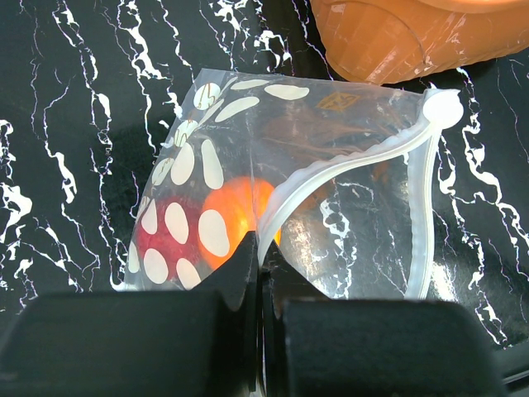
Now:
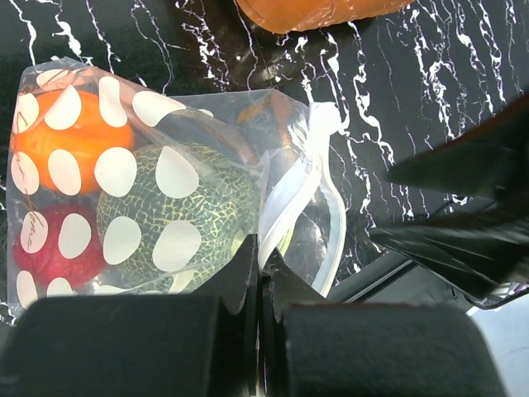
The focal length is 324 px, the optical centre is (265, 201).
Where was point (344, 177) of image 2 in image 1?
[446, 243]
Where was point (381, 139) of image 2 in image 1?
[501, 200]
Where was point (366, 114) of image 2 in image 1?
[479, 170]
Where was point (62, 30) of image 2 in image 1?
[170, 99]
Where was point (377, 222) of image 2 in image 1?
[494, 304]
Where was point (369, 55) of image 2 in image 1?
[484, 103]
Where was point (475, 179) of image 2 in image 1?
out of view
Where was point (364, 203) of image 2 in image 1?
[475, 278]
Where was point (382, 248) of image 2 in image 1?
[502, 339]
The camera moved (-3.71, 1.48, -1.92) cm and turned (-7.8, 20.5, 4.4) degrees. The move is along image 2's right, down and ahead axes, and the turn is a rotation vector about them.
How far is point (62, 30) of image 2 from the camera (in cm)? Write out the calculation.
Match in image 1: (170, 99)
Lens distortion: small
With the camera's turn undone = (170, 99) rotated by (7.8, -20.5, -4.4) degrees = (-2, 35)
Parallax in x = -2 - 62 = -64 px
Pixels from centre = -2 - 265 = -267 px
Depth = (focal length * move right - pixels from centre * move ahead) / parallax = (324 * (-3.71) - (-267) * (-1.92)) / (-64) = (-1202.04 - 512.64) / (-64) = -1714.68 / (-64) = 26.8 cm
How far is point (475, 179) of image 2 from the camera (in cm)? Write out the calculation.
Match in image 1: out of view, so can't triangulate
Depth by eye: about 23.0 cm
